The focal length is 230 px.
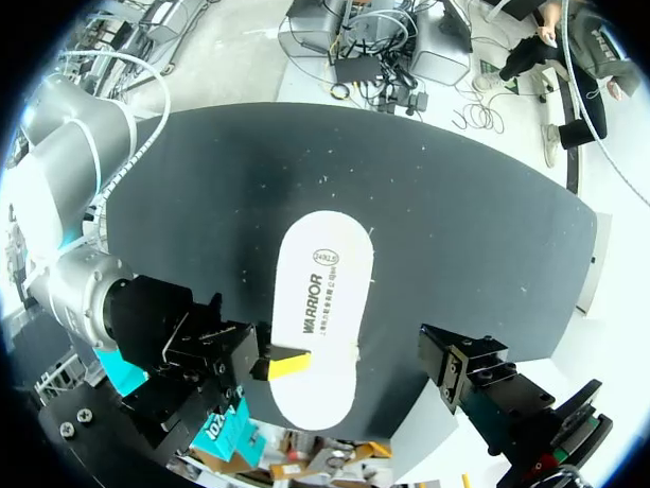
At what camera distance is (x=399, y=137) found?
258 millimetres

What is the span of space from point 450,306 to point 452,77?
0.968 meters

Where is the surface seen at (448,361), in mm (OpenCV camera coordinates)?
(49, 47, 72)

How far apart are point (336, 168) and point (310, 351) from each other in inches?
8.53

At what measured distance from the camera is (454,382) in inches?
2.46

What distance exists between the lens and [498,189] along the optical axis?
25.1cm

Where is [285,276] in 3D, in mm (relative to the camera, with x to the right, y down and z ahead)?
(-27, 22, 153)

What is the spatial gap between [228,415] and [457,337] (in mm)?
458

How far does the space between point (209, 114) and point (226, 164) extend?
3.97 inches

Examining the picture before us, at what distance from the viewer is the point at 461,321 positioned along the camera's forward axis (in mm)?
302

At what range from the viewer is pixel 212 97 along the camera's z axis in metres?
0.933

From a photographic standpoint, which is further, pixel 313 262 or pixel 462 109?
pixel 462 109

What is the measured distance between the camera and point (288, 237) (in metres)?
0.146

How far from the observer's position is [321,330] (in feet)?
0.541

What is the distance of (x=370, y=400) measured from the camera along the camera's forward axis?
14.22 inches

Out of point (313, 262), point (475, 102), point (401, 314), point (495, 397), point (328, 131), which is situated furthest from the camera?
point (475, 102)

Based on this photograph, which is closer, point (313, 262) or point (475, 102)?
point (313, 262)

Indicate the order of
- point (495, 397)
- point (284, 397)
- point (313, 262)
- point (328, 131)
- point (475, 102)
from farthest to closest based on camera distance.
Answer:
point (475, 102), point (328, 131), point (284, 397), point (313, 262), point (495, 397)

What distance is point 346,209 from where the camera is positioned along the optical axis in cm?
28.8

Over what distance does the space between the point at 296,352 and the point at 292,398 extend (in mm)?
70

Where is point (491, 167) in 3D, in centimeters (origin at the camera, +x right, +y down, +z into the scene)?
(24.0, -11.5, 24.6)

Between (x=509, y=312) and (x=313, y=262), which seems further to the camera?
(x=509, y=312)

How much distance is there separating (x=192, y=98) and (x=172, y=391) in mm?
1483
